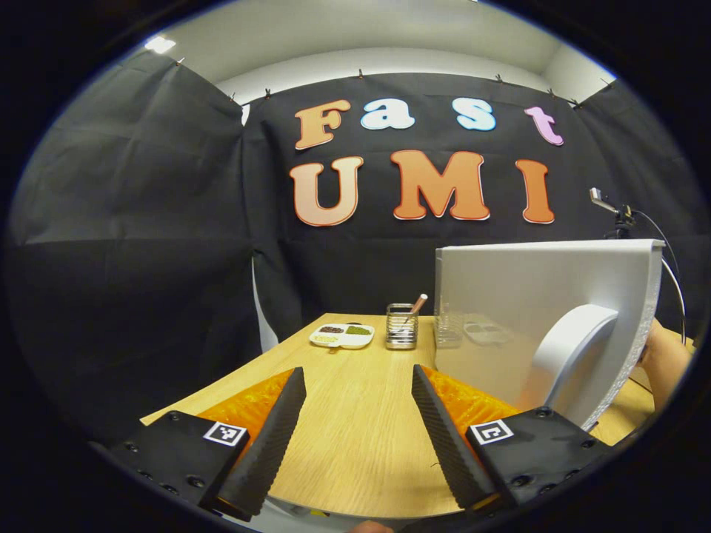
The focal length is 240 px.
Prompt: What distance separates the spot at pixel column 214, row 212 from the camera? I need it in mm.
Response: It's about 771 mm away.

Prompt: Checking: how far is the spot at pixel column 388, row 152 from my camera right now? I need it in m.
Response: 0.840 m, roughly.

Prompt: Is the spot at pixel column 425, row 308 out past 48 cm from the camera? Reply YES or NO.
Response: YES

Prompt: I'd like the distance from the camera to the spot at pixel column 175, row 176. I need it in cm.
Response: 57.7 cm.

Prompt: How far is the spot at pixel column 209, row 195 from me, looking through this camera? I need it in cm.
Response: Around 74.5 cm.

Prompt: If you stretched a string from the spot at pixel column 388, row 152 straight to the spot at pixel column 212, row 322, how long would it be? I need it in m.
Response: About 1.002 m.

